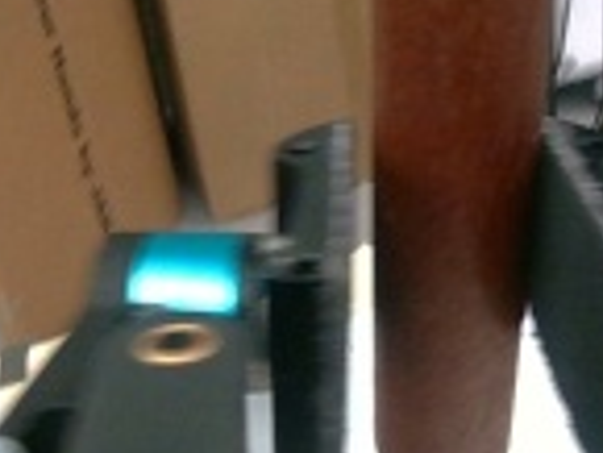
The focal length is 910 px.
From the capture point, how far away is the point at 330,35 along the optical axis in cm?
198.1

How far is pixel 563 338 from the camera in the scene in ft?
0.296

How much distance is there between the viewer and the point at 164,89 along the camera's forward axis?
2004 mm

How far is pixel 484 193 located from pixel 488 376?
2.4cm

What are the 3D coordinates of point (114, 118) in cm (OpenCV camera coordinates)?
(-37.2, -21.9, 182.3)

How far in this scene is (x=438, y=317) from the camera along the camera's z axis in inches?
3.90

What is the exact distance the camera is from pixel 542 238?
0.096 m

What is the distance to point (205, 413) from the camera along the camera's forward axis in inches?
2.45

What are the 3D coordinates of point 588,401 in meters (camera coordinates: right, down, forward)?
(0.027, 0.016, 0.084)

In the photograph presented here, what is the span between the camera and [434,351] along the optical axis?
102 millimetres

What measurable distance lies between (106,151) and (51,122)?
195 mm

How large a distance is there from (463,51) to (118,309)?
39 millimetres

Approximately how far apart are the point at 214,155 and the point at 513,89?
193.9 cm

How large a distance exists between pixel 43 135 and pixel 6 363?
3.281 ft

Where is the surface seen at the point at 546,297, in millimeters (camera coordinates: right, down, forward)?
(26, 7, 95)

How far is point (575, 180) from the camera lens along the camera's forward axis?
8.6 centimetres

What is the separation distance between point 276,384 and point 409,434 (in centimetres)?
3.8

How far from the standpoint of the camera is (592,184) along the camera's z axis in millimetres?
86
